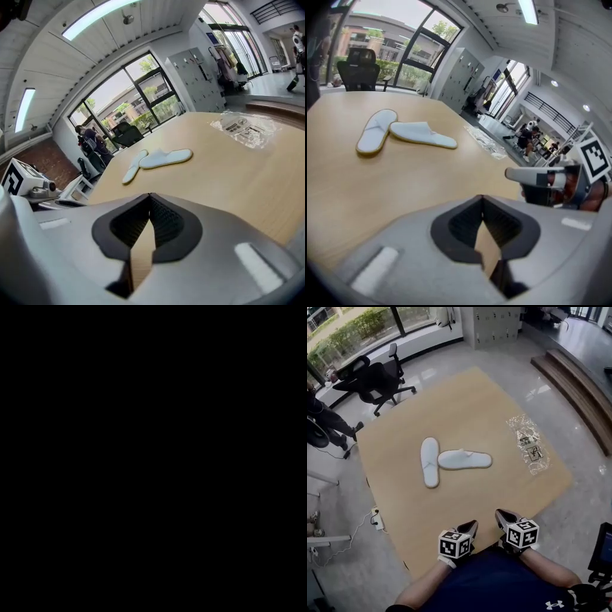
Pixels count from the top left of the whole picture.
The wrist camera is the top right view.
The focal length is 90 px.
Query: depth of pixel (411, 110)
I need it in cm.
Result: 44.5 centimeters
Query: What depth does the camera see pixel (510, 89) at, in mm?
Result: 4374 millimeters
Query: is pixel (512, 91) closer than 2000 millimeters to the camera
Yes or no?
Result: no
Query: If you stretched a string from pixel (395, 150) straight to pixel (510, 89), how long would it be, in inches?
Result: 262.5 inches
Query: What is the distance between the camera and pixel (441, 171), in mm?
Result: 253 millimeters
